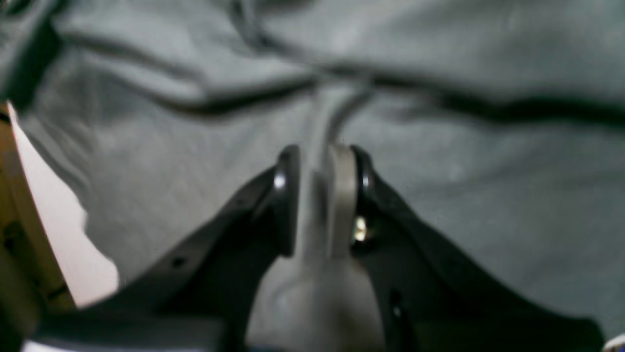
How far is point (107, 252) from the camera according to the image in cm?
25.0

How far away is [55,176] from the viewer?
242mm

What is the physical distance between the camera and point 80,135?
0.226 metres

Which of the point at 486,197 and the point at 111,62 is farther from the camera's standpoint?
the point at 111,62

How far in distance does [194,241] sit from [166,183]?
17.6 centimetres

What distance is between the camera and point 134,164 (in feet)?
0.725

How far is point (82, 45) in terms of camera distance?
0.201 metres

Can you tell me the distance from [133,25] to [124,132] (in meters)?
0.082

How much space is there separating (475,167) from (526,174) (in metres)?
0.025

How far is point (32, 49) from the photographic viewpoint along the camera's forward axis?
0.207 meters

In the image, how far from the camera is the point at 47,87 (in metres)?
0.219

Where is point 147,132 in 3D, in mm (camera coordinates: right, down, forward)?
(-137, -37, 212)

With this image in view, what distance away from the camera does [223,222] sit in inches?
3.02

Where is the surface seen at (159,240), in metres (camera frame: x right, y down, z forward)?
(-0.139, 0.054, 0.231)

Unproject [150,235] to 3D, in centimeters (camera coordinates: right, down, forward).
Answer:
(-14.8, 5.0, 23.3)

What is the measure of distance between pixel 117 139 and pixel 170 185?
2.34 inches

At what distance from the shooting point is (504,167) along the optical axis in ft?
0.451

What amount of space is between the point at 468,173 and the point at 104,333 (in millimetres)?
156

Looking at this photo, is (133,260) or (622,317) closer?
(622,317)

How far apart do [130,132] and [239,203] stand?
18.7 cm

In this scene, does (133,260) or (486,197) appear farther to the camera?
(133,260)
